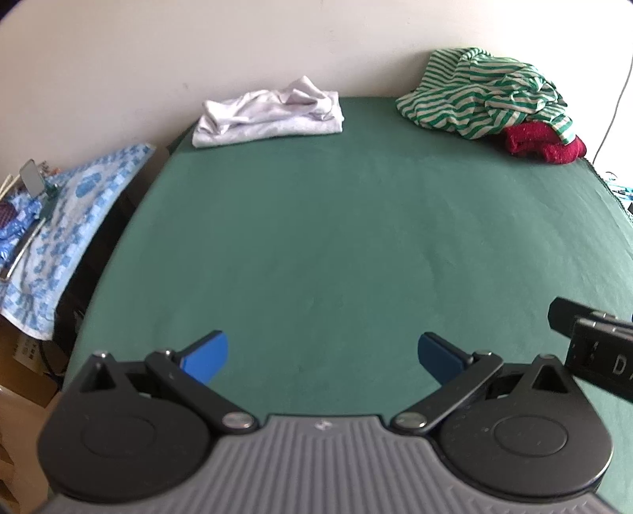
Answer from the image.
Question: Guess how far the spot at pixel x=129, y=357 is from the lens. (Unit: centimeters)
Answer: It's roughly 20.9 centimeters from the lens.

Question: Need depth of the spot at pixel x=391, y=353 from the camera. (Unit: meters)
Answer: 0.208 meters.

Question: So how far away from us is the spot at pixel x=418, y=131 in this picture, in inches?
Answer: 15.9 inches from the camera.

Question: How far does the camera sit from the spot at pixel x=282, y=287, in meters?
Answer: That's 0.249 meters.

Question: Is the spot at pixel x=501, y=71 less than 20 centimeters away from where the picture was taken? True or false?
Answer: False.

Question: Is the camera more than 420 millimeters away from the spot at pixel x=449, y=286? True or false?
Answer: False.

